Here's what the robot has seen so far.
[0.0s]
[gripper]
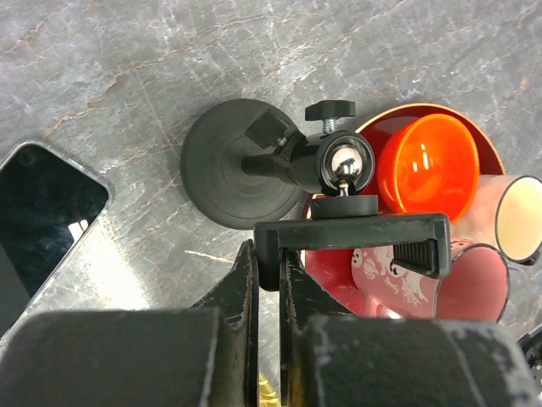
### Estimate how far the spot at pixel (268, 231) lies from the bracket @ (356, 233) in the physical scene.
31 mm

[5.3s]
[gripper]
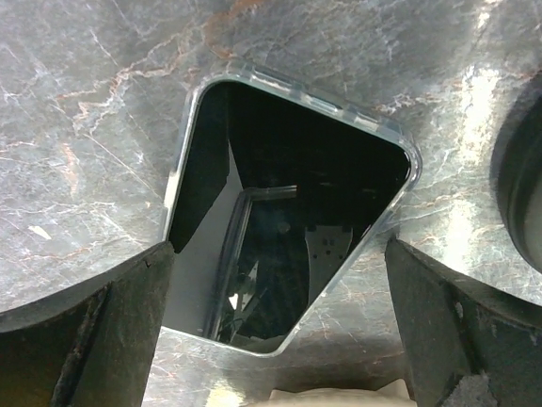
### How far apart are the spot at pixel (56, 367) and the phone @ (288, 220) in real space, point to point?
Roughly 89 mm.

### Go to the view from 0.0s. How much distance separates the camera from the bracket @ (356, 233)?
Looks like 119 mm.

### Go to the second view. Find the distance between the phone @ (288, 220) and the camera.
143 mm, roughly.

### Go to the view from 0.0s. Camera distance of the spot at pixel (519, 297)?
About 491 mm.

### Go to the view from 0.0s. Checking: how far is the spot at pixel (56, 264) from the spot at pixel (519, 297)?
Looks like 592 mm.

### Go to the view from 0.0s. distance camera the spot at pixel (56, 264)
253 mm, roughly.

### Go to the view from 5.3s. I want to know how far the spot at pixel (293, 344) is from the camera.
It's roughly 214 mm from the lens.

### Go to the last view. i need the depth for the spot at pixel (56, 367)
About 75 mm from the camera.

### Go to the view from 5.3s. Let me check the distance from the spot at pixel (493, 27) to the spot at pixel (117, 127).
I'd say 119 mm.

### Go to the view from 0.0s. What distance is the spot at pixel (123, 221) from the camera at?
It's roughly 274 mm from the lens.

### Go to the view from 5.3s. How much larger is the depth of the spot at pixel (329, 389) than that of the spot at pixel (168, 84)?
Something like 96 mm.

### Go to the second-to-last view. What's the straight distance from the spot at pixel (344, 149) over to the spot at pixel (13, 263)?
Somewhere around 256 mm.

